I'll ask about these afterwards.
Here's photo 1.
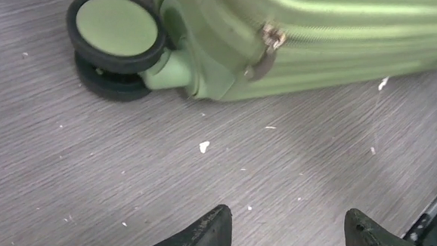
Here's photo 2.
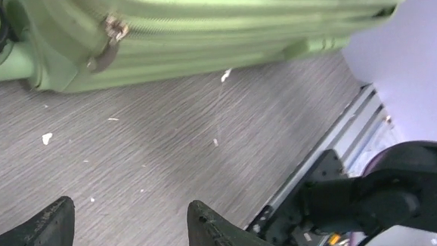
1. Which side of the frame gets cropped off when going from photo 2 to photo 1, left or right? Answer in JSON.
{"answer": "right"}
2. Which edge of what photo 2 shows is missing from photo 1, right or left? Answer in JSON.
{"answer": "right"}
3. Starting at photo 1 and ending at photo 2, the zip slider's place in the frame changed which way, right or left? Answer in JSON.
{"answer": "left"}
